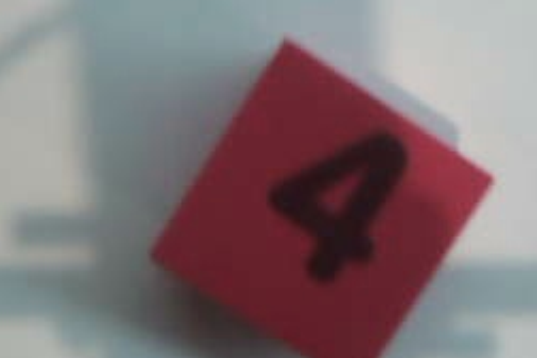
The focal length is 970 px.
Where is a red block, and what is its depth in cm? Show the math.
Position in the image: (327, 207)
Edges: (252, 323), (389, 109)
Apparent span = sqrt((389 - 252)**2 + (323 - 109)**2) = 254 px
Real span ~ 5.0 cm
Depth = focal length * real span / apparent span = 970 * 5.0 / 254 = 19.1 cm
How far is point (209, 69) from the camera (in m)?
0.237
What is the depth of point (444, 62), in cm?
23.8
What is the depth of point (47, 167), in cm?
23.9
